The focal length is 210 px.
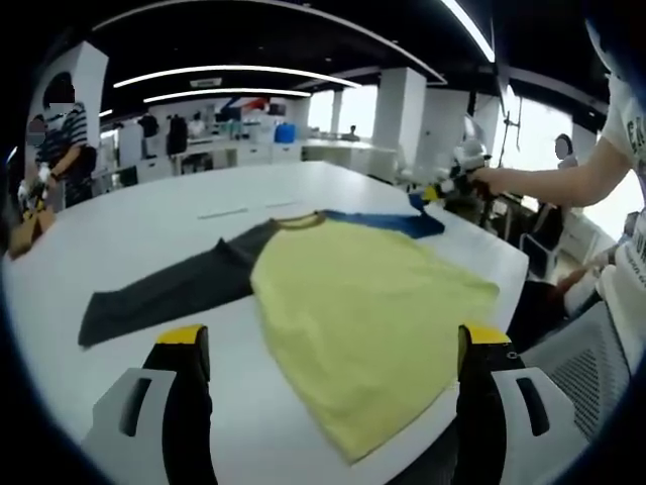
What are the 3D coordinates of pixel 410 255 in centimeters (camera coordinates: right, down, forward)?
(15.1, 3.2, 39.5)

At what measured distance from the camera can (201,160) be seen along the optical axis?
3842mm

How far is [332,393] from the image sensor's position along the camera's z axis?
0.164 metres

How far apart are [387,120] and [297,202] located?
400.9cm

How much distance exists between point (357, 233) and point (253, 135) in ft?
7.866

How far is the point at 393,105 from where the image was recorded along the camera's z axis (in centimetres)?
348.7

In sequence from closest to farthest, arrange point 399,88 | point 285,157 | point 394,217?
point 394,217, point 285,157, point 399,88

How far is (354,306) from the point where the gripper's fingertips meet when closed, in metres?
0.154

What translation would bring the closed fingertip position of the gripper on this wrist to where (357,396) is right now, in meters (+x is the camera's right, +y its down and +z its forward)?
(0.027, 0.098, 0.037)

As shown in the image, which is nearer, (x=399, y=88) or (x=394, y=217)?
(x=394, y=217)

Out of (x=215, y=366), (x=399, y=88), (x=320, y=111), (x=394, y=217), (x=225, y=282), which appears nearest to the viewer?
(x=215, y=366)

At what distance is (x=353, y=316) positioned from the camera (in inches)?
10.03

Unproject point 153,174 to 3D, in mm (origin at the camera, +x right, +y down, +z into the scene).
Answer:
(-1855, -669, 1584)

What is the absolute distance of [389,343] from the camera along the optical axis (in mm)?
221

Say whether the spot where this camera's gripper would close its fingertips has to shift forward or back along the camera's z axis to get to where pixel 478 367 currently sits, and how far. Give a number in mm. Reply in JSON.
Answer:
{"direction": "back", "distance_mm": 64}

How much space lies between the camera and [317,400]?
0.157 metres

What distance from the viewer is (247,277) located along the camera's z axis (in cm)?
29.3

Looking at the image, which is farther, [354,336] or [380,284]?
[380,284]

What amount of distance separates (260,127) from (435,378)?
262.3 cm

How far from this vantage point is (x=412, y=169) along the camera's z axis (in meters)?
3.655

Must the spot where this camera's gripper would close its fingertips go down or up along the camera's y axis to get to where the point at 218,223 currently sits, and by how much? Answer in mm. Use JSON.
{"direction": "up", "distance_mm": 84}

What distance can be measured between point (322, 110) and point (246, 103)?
2208 millimetres

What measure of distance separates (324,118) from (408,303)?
6146 mm

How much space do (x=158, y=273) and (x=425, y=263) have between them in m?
0.470

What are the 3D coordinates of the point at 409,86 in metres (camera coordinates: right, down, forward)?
(1.491, -2.934, 3.182)

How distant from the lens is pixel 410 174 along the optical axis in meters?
3.446

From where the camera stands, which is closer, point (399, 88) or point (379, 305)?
point (379, 305)
